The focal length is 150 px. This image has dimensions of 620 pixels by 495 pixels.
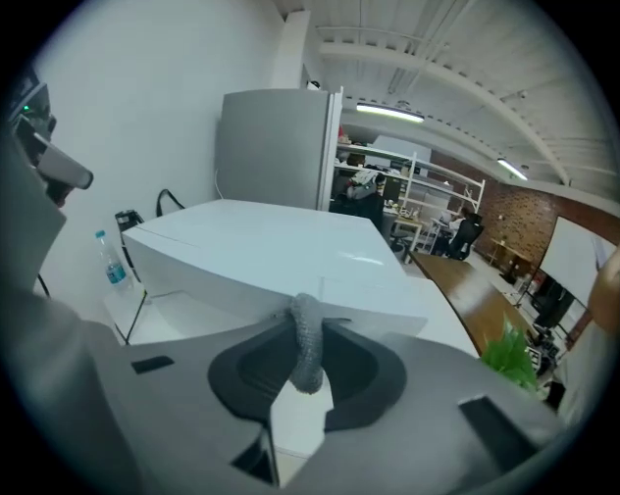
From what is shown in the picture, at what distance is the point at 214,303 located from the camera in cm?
13.1

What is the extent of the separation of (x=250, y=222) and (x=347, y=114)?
362.2 cm

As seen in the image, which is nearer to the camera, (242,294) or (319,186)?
(242,294)

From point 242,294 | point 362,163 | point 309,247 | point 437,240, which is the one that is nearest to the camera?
point 242,294

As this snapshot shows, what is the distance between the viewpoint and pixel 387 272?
5.78 inches

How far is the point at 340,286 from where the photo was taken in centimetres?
12.9

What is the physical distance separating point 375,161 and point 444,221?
2.086 meters

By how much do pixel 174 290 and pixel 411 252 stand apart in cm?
114.3

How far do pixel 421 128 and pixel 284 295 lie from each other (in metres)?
4.226

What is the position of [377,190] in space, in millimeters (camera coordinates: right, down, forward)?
(695, -587, 1399)

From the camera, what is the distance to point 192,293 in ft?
0.434

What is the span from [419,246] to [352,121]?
3016 millimetres

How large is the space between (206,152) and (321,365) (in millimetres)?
948

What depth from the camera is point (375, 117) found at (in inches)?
93.98

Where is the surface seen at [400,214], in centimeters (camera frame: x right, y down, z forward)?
(151.7, -55.5, 222.5)

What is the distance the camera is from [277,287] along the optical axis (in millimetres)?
120

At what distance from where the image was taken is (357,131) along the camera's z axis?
8.978 feet

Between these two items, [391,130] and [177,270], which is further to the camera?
[391,130]

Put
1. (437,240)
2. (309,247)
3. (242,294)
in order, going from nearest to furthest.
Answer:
(242,294)
(309,247)
(437,240)

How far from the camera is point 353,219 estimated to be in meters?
0.341

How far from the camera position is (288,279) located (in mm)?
128

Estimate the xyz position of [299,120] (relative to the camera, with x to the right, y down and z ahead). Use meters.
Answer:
(-0.044, -0.552, 0.522)
